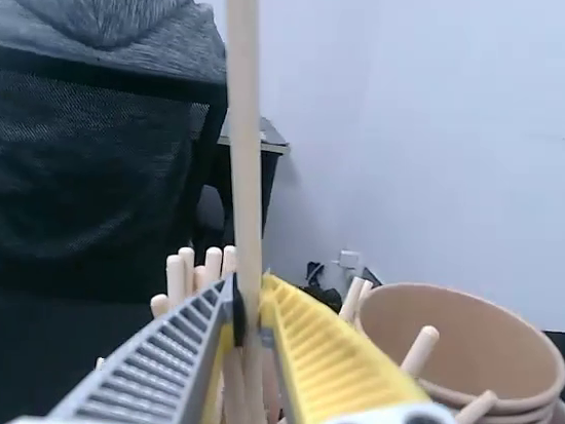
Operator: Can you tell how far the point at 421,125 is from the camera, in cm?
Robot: Roughly 121.2 cm.
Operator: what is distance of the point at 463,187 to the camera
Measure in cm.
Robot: Roughly 106.0 cm.
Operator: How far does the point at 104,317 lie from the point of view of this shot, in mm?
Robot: 387 mm, roughly.
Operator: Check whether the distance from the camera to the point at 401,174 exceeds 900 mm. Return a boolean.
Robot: True
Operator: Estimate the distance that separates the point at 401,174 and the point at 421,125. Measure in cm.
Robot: Around 14.7 cm, point to point.
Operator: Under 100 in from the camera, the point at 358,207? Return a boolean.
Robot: True
